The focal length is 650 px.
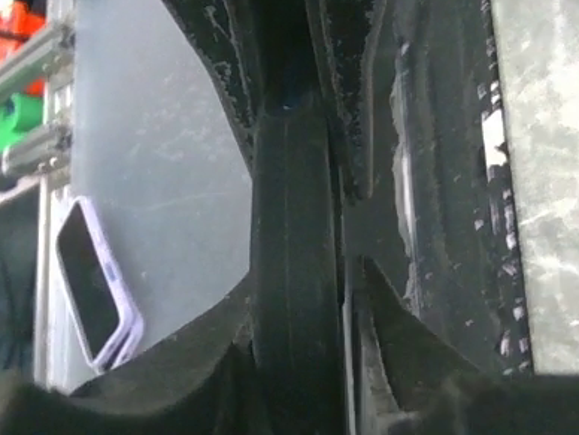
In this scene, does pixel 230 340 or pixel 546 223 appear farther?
pixel 546 223

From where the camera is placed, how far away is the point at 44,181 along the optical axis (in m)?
0.759

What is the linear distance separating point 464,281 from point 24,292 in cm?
85.6

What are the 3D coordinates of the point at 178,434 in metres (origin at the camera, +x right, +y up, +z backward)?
(-0.009, -0.018, -0.055)

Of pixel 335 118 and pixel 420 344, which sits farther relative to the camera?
pixel 335 118

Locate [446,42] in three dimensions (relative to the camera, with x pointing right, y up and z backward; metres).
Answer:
(0.094, 0.104, -0.377)

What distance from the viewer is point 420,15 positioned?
39.2 cm

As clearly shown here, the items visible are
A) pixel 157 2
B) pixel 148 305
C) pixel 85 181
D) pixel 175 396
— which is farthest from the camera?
pixel 85 181

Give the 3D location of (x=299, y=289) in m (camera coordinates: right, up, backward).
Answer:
(0.002, -0.011, -0.098)

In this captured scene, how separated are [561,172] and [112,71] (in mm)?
493

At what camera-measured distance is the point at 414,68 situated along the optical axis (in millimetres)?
392

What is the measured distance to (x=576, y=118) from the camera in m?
0.317

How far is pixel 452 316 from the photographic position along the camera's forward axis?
0.358 meters

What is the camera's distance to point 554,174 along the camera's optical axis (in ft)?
1.059

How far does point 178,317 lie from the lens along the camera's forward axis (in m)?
0.550

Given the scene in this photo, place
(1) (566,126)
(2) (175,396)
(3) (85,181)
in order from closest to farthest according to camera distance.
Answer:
1. (2) (175,396)
2. (1) (566,126)
3. (3) (85,181)

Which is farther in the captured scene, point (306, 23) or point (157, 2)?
point (157, 2)

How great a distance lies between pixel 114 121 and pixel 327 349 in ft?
1.976

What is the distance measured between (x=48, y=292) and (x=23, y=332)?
370mm

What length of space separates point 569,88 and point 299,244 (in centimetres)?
27.2

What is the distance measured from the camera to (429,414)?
3.3 cm

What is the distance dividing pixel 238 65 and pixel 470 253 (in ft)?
0.894

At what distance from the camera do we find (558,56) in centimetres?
32.6
